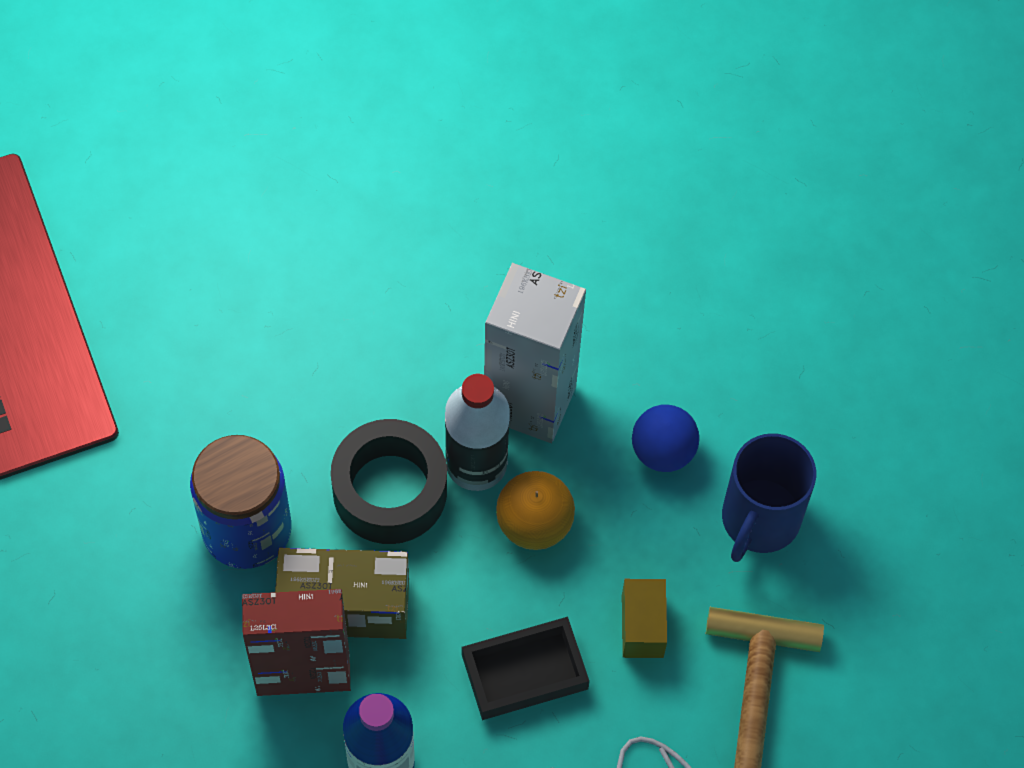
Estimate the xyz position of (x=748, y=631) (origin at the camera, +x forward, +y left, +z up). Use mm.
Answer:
(2333, -226, -236)

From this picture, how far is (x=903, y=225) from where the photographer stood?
8.383ft

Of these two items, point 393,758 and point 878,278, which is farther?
point 878,278

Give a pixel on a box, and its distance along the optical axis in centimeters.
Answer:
(535, 348), 226.5 centimeters

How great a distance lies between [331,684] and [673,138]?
706 millimetres

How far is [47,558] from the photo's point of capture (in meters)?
2.38

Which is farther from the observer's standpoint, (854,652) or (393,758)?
(854,652)

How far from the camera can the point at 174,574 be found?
2.37 meters

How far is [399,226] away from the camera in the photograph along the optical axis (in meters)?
2.54

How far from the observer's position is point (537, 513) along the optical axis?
91.88 inches

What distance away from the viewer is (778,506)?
241.1 centimetres

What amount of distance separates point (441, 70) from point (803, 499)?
2.145 ft

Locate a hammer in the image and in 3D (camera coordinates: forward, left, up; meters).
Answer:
(760, 668), at (2.316, -0.235, -0.270)

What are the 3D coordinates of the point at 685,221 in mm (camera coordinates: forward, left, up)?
(2552, -181, 170)

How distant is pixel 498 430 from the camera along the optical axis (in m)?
2.31

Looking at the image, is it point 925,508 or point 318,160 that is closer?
point 925,508

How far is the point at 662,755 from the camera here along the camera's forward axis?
230.0 centimetres

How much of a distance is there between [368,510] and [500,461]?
0.14 m

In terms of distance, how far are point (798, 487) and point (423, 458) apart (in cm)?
36.7
